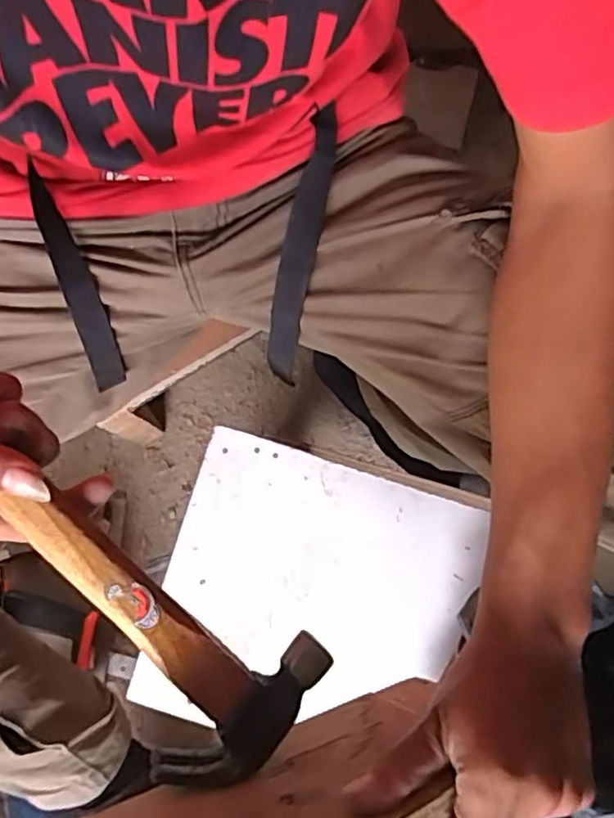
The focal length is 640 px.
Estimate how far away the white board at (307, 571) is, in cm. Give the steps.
Opposite edges: (168, 562), (453, 655)
True size: about 23.8 cm
Size in pixels = sqrt((453 - 168)^2 + (655 - 562)^2) = 300 px
Depth = focal length * true size / size in pixels = 640 * 23.8 / 300 = 50.8 cm
